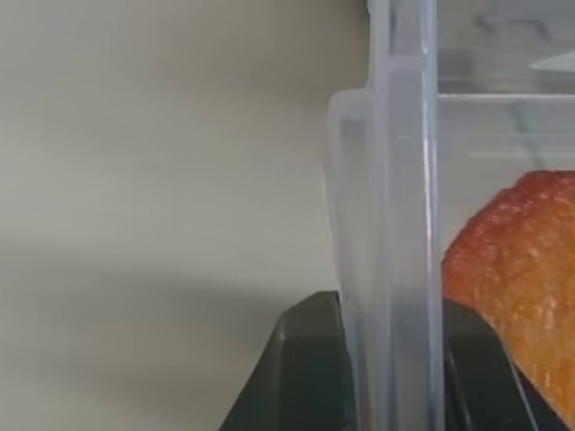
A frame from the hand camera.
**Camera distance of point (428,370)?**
Its depth is about 7.3cm.

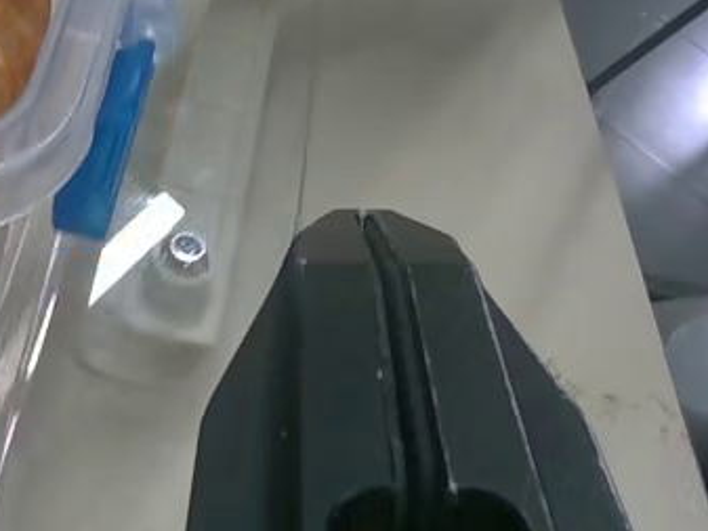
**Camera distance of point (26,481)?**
Its depth is about 14.4cm.

